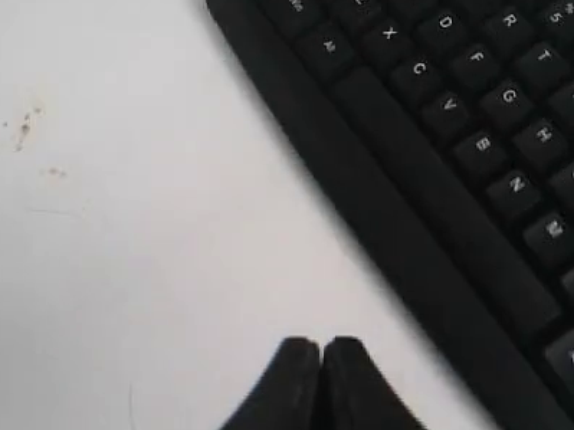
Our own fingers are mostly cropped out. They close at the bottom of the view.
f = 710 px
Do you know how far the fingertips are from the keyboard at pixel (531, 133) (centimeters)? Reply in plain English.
The fingertips are 16.2 centimetres from the keyboard.
